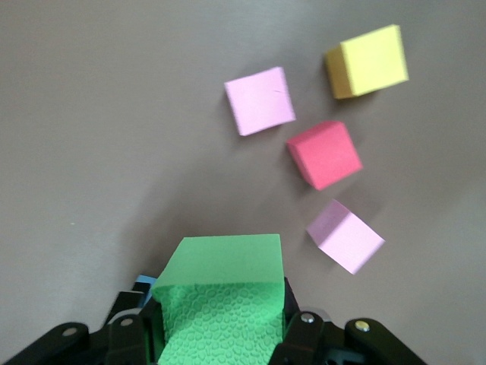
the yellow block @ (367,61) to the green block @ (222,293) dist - 0.305 metres
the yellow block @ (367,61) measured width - 0.063 metres
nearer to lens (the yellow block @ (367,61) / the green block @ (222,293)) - the green block
